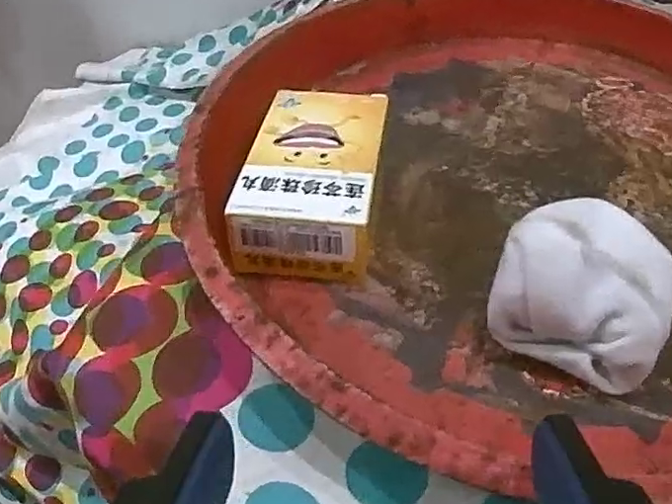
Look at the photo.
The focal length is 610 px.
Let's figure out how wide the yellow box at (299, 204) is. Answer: Roughly 0.050 m
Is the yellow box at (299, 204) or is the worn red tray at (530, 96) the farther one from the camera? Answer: The worn red tray
